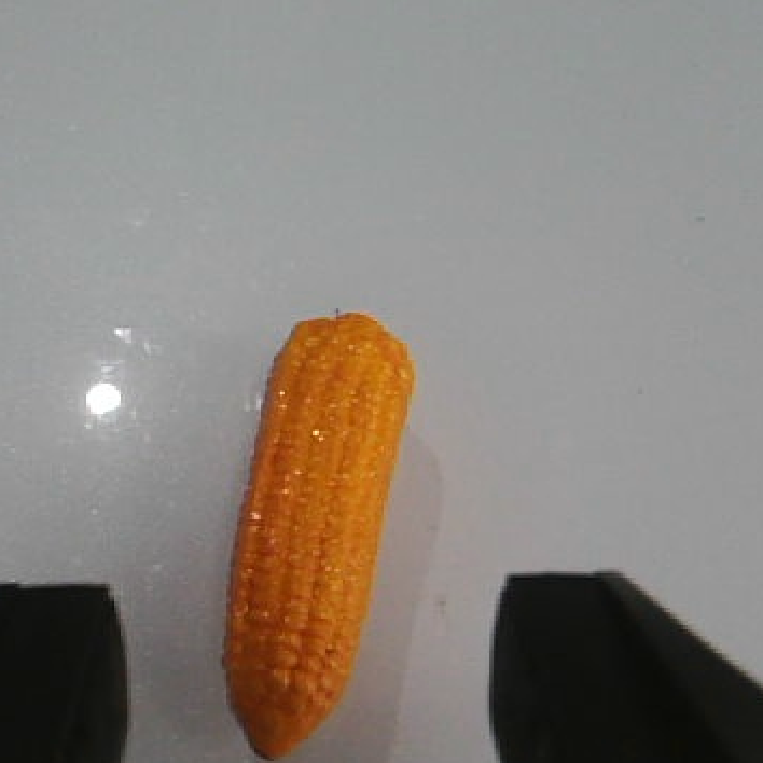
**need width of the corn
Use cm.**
That'd be about 4.1 centimeters.

